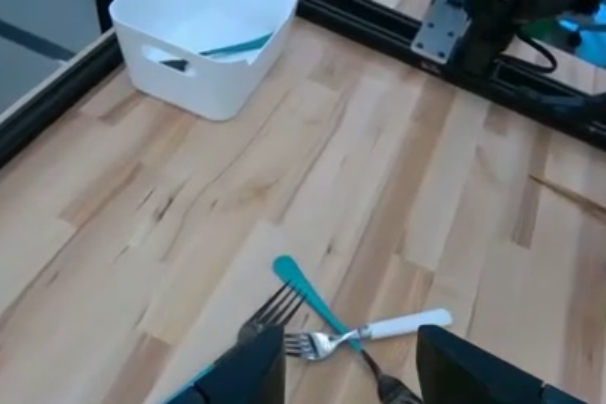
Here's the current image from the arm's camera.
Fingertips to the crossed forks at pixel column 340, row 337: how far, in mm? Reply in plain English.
I estimate 293 millimeters.

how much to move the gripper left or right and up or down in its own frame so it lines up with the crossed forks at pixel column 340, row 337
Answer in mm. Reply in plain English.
Move the gripper 15 millimeters right and 138 millimeters down.

